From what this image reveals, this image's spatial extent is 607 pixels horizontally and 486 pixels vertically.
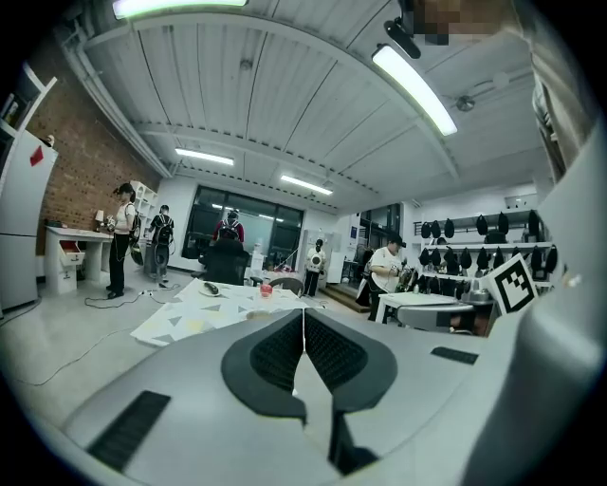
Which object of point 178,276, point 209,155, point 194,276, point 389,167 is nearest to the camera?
point 194,276

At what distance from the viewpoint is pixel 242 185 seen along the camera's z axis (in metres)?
3.95

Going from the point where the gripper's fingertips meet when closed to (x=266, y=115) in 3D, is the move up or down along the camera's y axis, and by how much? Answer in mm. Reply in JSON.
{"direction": "up", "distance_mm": 1890}

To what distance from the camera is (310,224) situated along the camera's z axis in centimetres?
487.4

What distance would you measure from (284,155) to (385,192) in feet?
8.87

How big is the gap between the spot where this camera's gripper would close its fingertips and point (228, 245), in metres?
1.70

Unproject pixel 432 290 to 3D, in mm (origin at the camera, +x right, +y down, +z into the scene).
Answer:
(1919, 761, 1614)

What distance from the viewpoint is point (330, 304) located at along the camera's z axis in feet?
10.36

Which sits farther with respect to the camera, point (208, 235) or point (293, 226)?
point (293, 226)

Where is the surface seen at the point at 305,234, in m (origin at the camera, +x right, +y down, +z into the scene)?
(0.121, -0.144, 4.460)

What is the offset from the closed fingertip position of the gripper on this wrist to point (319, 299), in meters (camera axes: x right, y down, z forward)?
(0.422, 1.453, 3.302)

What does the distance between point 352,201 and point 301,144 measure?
8.877 ft

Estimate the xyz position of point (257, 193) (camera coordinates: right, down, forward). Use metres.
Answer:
(-1.354, -1.413, 4.141)

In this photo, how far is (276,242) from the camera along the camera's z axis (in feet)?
15.34

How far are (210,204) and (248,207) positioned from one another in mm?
1183

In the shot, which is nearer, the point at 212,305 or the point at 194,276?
the point at 212,305

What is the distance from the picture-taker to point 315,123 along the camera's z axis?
70.03 inches

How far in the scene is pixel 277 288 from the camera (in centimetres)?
203.1

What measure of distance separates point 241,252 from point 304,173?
8.054 feet

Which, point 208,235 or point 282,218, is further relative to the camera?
point 282,218

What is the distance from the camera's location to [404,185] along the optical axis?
283.4cm

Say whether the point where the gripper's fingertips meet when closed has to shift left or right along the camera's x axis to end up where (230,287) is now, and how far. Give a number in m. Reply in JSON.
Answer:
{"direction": "left", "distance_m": 0.495}

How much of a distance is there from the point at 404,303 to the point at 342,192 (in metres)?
3.42

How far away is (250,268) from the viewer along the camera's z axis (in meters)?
3.74

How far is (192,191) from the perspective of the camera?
3.39 metres

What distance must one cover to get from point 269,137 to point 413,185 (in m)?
3.22

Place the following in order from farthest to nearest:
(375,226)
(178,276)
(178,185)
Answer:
(375,226) > (178,185) > (178,276)
